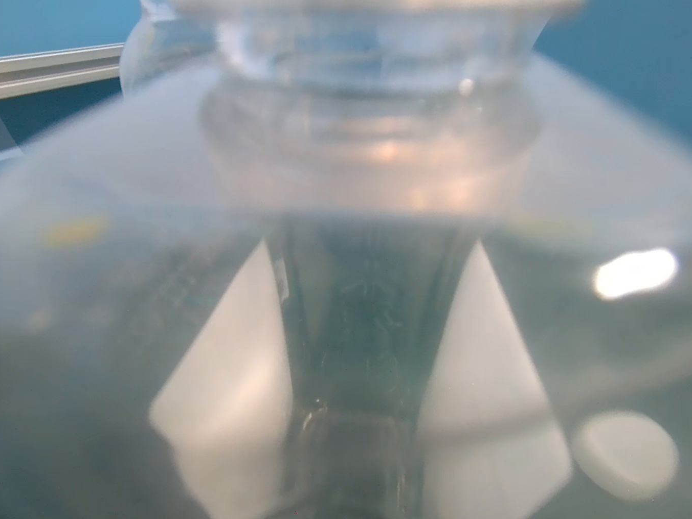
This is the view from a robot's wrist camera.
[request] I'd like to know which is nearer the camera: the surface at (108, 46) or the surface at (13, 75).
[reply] The surface at (13, 75) sits closer.
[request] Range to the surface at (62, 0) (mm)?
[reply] 403 mm, roughly.
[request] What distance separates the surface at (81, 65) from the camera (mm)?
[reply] I'd say 404 mm.
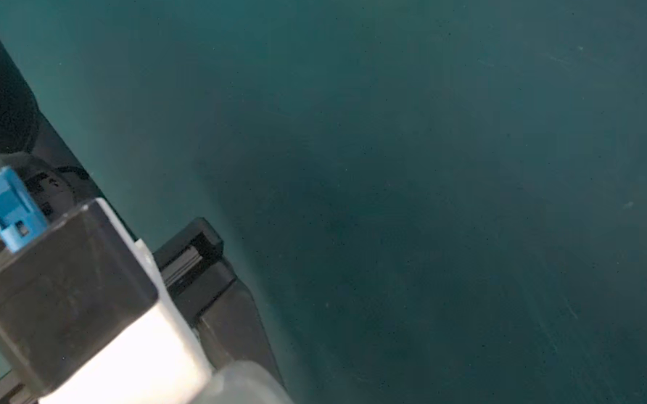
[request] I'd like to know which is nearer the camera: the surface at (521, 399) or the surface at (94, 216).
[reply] The surface at (94, 216) sits closer.
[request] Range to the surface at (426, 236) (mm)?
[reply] 352 mm, roughly.
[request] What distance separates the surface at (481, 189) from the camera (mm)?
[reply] I'd say 361 mm.
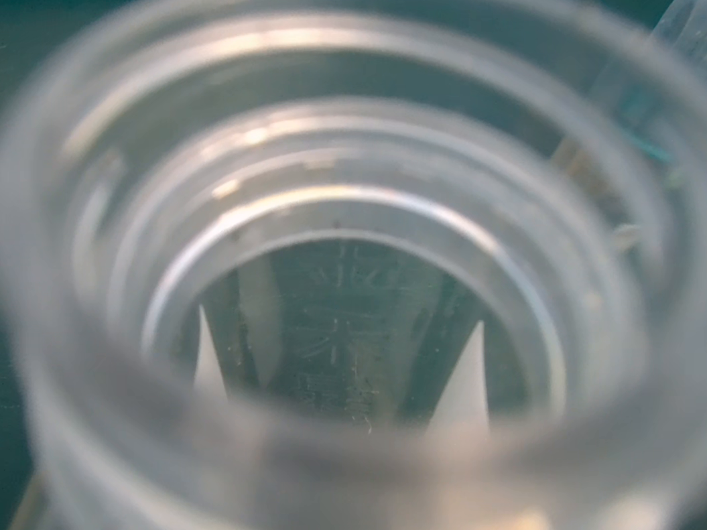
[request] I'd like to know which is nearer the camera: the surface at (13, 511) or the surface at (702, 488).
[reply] The surface at (13, 511) sits closer.
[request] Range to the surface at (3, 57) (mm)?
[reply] 271 mm, roughly.
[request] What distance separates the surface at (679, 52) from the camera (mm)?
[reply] I'd say 189 mm.
